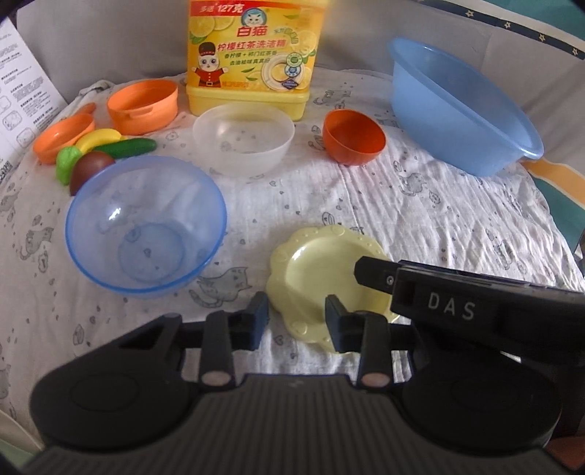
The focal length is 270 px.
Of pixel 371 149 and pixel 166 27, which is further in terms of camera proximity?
pixel 166 27

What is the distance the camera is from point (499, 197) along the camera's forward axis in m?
0.294

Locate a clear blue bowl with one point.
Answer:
(146,227)

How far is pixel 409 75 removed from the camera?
0.258 meters

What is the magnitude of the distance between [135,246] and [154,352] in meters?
0.136

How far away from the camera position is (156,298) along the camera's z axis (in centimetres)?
15.7

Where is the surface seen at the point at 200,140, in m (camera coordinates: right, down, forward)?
(-0.083, -0.083, 0.220)

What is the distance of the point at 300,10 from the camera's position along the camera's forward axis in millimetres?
201

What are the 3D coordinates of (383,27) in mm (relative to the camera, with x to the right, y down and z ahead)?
(149, -349, 340)

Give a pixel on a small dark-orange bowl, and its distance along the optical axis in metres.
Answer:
(354, 136), 0.273 metres

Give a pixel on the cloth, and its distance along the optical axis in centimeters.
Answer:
(439, 205), 26.1 centimeters

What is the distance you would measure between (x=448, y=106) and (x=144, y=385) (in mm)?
325

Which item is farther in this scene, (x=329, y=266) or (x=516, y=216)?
(x=516, y=216)

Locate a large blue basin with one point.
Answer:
(461,106)

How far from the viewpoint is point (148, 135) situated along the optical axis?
0.826ft

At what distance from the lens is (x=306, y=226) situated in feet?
0.709

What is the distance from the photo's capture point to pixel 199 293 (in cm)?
16.8

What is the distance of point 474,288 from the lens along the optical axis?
7.3 centimetres

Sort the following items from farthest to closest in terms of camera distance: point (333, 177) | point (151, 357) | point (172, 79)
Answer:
point (172, 79), point (333, 177), point (151, 357)

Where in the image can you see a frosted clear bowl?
(243, 137)

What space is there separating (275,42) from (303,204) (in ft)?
0.570

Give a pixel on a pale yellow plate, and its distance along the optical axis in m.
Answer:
(314, 270), 0.183 m

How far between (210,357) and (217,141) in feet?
0.747
